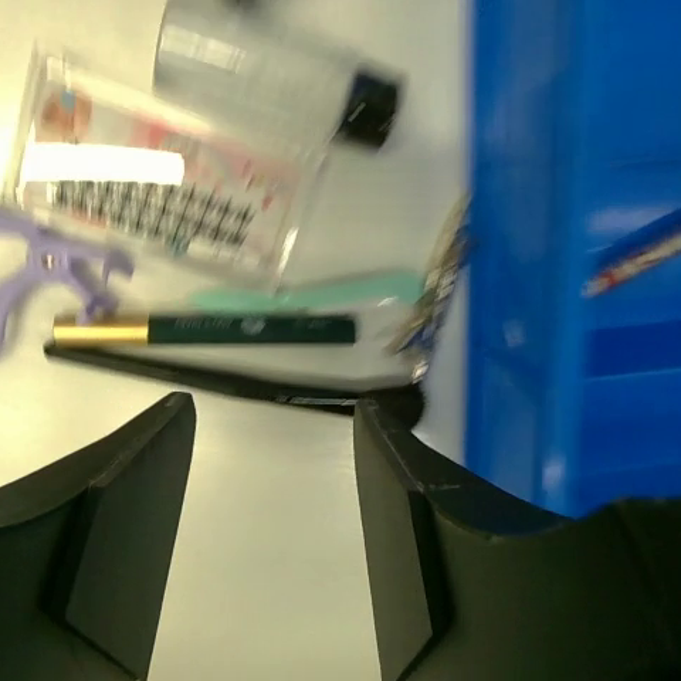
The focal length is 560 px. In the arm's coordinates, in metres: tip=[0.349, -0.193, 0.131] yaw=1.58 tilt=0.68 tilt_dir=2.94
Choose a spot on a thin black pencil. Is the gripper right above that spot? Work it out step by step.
Thin black pencil: pixel (223, 378)
Where the gripper would land: (241, 335)
Offset right in the picture ≈ -0.007 m
Offset up in the picture ≈ -0.022 m
Picture right, in the arm's axes = (cos(yaw), sin(yaw)) = (cos(1.58), sin(1.58)) = (-0.009, 1.000)
Picture up, in the arm's axes = (-sin(yaw), cos(yaw)) = (-1.000, -0.009)
Move = offset right · picture right + offset up · picture up = -0.007 · (-0.009, 1.000) + (-0.022) · (-1.000, -0.009) = (0.022, -0.007) m
New position = tip + move = (0.349, -0.193) + (0.022, -0.007) = (0.371, -0.200) m
Distance to move = √(0.022² + (-0.007)²) = 0.023 m
Lined up (within 0.02 m)? 0.023 ≥ 0.02, so no
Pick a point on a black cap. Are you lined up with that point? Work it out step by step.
Black cap: pixel (369, 111)
Where the gripper would land: (241, 335)
Offset right in the picture ≈ 0.047 m
Offset up in the picture ≈ 0.090 m
Picture right, in the arm's axes = (cos(yaw), sin(yaw)) = (cos(1.58), sin(1.58)) = (-0.009, 1.000)
Picture up, in the arm's axes = (-sin(yaw), cos(yaw)) = (-1.000, -0.009)
Move = offset right · picture right + offset up · picture up = 0.047 · (-0.009, 1.000) + 0.090 · (-1.000, -0.009) = (-0.090, 0.046) m
New position = tip + move = (0.349, -0.193) + (-0.090, 0.046) = (0.259, -0.147) m
Distance to move = √((-0.090)² + 0.046²) = 0.101 m
Lined up (within 0.02 m)? 0.101 ≥ 0.02, so no
